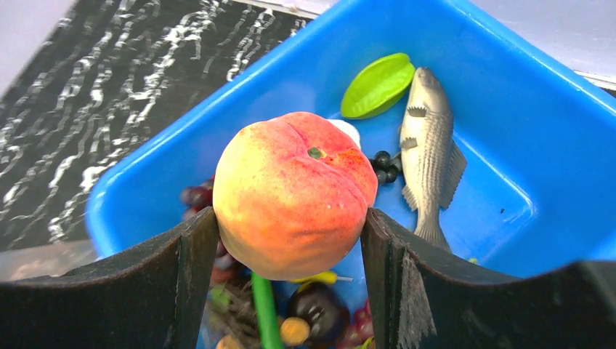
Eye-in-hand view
As seen in the photo, which lies farther from the camera: the spot at pixel (351, 162) or the spot at pixel (506, 131)? Answer: The spot at pixel (506, 131).
As seen in the photo, which lies farther from the camera: the spot at pixel (21, 164) or the spot at pixel (357, 249)? Answer: The spot at pixel (21, 164).
As seen in the photo, which lies farther from the camera: the spot at pixel (539, 115) or the spot at pixel (361, 139)? Answer: The spot at pixel (361, 139).
What's the as-the-crow-flies distance from the spot at pixel (314, 246) to the spot at pixel (351, 162)? No need to be exact. Answer: 4 cm.
Check: the spot at pixel (314, 246) nearer than 7 cm to camera? Answer: No.
